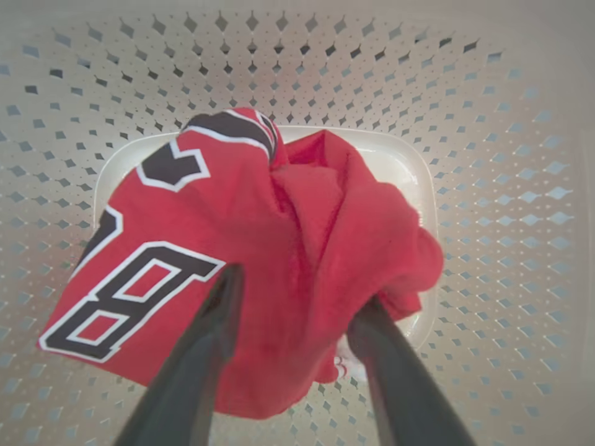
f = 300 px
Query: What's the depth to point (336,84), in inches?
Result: Maybe 6.8 in.
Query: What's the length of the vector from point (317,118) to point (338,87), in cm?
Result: Around 2.8 cm.
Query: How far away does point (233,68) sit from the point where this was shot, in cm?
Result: 16.2 cm from the camera.
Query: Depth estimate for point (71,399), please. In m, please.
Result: Close to 0.145 m.
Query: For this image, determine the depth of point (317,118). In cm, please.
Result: About 19.8 cm from the camera.
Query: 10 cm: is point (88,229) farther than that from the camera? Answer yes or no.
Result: Yes.
